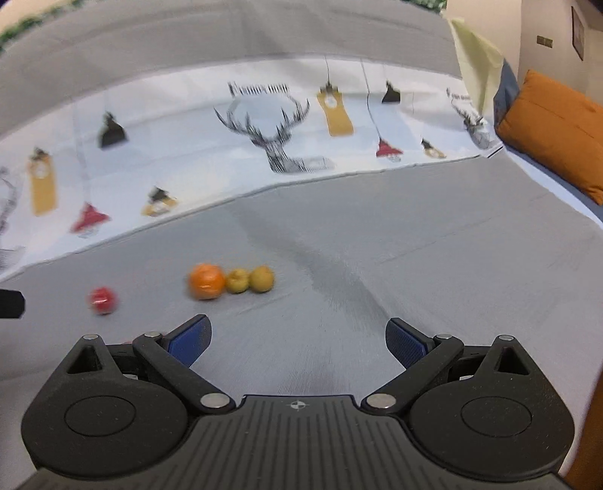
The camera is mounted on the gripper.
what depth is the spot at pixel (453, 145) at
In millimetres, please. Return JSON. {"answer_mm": 644}
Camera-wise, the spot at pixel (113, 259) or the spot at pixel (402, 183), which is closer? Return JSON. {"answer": "spot at pixel (113, 259)"}
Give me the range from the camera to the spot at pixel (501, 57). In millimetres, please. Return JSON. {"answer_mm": 582}
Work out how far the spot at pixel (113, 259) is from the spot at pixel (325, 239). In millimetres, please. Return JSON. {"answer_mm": 291}
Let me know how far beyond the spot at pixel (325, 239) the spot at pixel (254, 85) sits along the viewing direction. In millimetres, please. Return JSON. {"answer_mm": 126}
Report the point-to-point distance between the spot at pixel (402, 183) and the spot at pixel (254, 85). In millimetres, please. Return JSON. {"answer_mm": 340}
